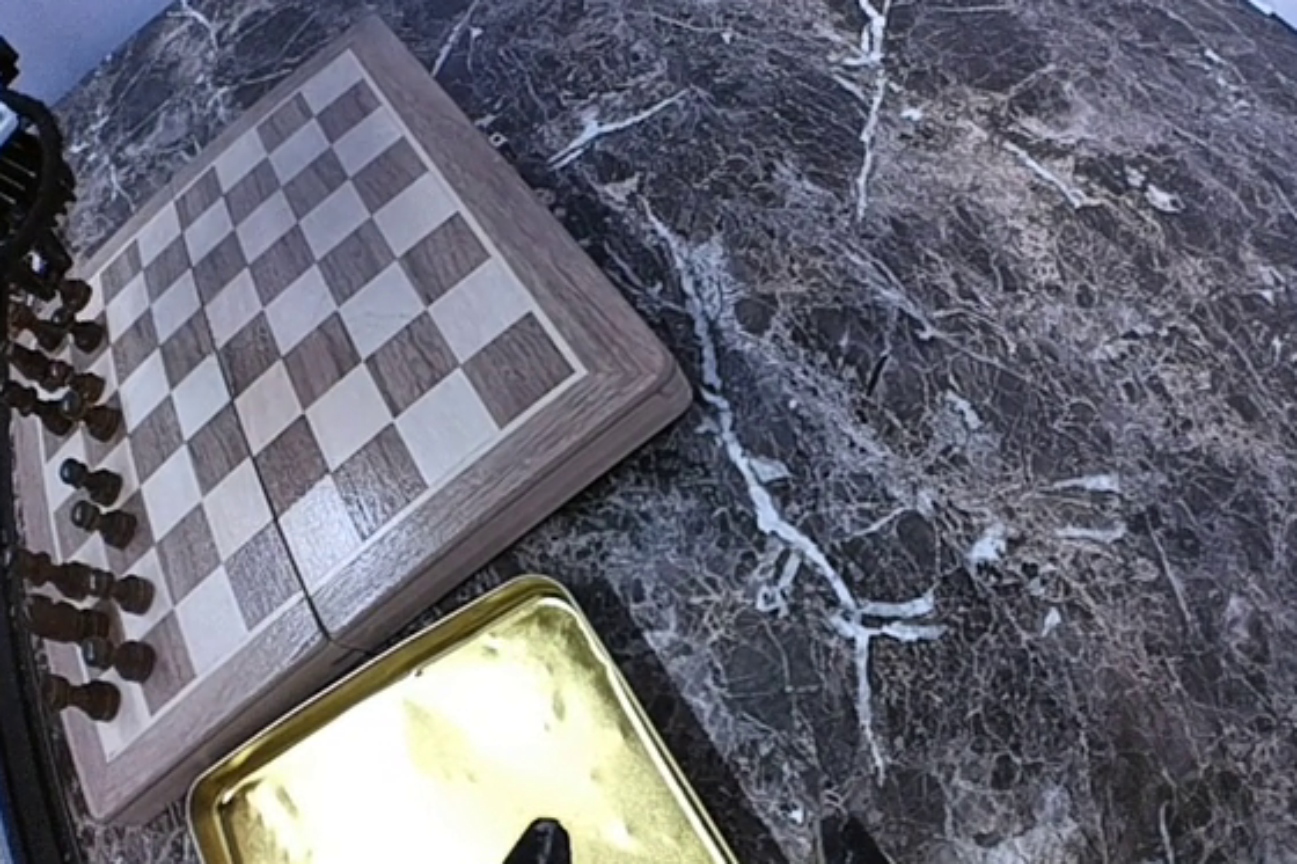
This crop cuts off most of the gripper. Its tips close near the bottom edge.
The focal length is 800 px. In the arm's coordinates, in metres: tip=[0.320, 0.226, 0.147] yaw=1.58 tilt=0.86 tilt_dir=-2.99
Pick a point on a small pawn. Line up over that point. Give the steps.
Small pawn: pixel (96, 698)
Where the gripper would land: (768, 807)
Gap right in the picture ≈ -0.246 m
Gap up in the picture ≈ 0.016 m
Picture right, in the arm's axes = (cos(yaw), sin(yaw)) = (cos(1.58), sin(1.58)) = (-0.009, 1.000)
Picture up, in the arm's axes = (-sin(yaw), cos(yaw)) = (-1.000, -0.009)
Move = gap right · picture right + gap up · picture up = -0.246 · (-0.009, 1.000) + 0.016 · (-1.000, -0.009) = (-0.014, -0.246) m
Goal = tip + move = (0.320, 0.226) + (-0.014, -0.246) = (0.306, -0.020) m
Distance to move = √((-0.014)² + (-0.246)²) = 0.246 m
Lined up to begin with (within 0.02 m)? 0.246 ≥ 0.02, so no
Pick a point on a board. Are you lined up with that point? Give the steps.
Board: pixel (369, 362)
Where the gripper would land: (768, 807)
Gap right in the picture ≈ -0.135 m
Gap up in the picture ≈ 0.145 m
Picture right, in the arm's axes = (cos(yaw), sin(yaw)) = (cos(1.58), sin(1.58)) = (-0.009, 1.000)
Picture up, in the arm's axes = (-sin(yaw), cos(yaw)) = (-1.000, -0.009)
Move = gap right · picture right + gap up · picture up = -0.135 · (-0.009, 1.000) + 0.145 · (-1.000, -0.009) = (-0.144, -0.136) m
Goal = tip + move = (0.320, 0.226) + (-0.144, -0.136) = (0.176, 0.090) m
Distance to move = √((-0.144)² + (-0.136)²) = 0.198 m
Lined up (within 0.02 m)? 0.198 ≥ 0.02, so no
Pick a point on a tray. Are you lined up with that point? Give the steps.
Tray: pixel (357, 825)
Where the gripper would land: (768, 807)
Gap right in the picture ≈ -0.137 m
Gap up in the picture ≈ -0.015 m
Picture right, in the arm's axes = (cos(yaw), sin(yaw)) = (cos(1.58), sin(1.58)) = (-0.009, 1.000)
Picture up, in the arm's axes = (-sin(yaw), cos(yaw)) = (-1.000, -0.009)
Move = gap right · picture right + gap up · picture up = -0.137 · (-0.009, 1.000) + (-0.015) · (-1.000, -0.009) = (0.016, -0.137) m
Goal = tip + move = (0.320, 0.226) + (0.016, -0.137) = (0.336, 0.089) m
Distance to move = √(0.016² + (-0.137)²) = 0.138 m
Lined up (within 0.02 m)? 0.138 ≥ 0.02, so no
